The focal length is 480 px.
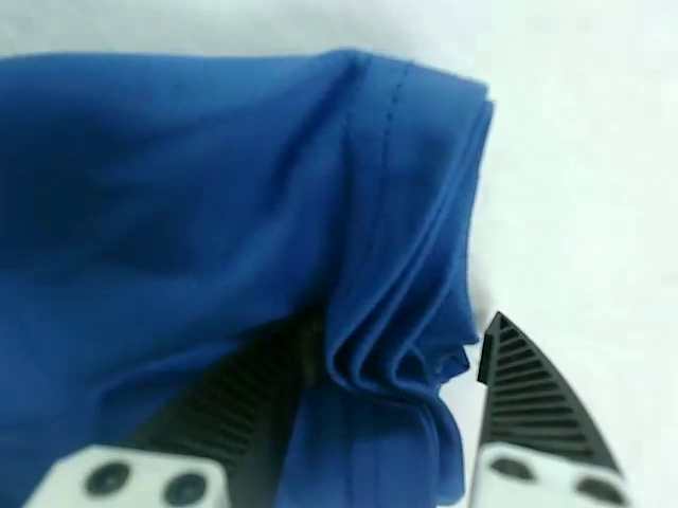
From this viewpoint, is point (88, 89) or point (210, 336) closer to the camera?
point (88, 89)

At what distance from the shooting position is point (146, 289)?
118 millimetres

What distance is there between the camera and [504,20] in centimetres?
9.9

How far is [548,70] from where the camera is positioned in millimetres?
103

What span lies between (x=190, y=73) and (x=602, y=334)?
12.4cm

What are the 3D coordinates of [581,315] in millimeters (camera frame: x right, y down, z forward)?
(63, 17, 131)

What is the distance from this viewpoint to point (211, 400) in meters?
0.093

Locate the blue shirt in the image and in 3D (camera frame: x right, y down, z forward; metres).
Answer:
(212, 191), at (-0.031, -0.014, 0.107)

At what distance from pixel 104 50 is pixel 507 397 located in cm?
10.8

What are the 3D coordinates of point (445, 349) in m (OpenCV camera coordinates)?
(0.025, 0.025, 0.127)

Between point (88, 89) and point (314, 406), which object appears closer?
point (88, 89)

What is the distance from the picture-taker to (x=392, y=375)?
0.121 meters

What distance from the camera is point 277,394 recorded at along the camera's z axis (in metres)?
0.098

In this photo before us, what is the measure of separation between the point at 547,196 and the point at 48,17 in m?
0.116

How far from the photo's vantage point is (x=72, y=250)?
0.372 feet

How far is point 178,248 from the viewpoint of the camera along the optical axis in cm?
11.3

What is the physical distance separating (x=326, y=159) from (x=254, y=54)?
1.02 inches
